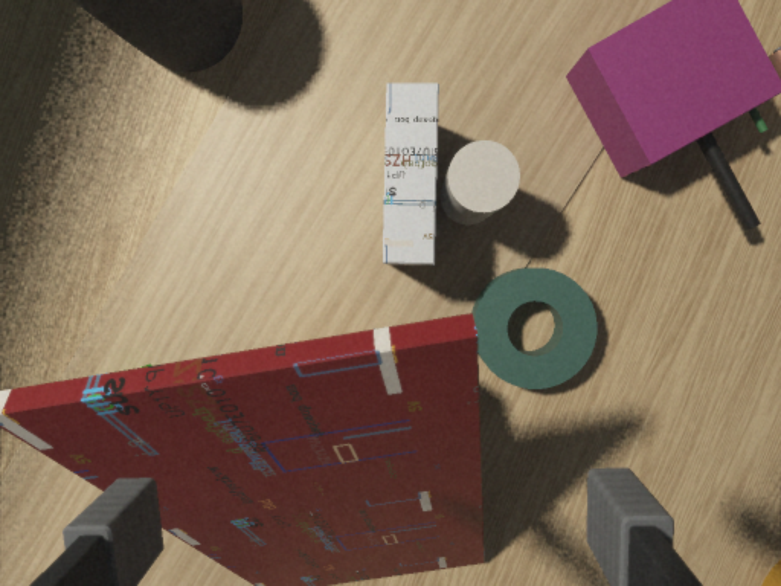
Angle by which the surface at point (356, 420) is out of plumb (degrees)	43
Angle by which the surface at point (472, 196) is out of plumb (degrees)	90
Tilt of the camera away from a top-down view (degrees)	3
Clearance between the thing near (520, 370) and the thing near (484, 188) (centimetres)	3.4
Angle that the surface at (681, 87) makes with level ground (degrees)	0
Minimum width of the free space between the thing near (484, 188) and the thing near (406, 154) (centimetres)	0.5
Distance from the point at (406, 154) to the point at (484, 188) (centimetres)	4.1
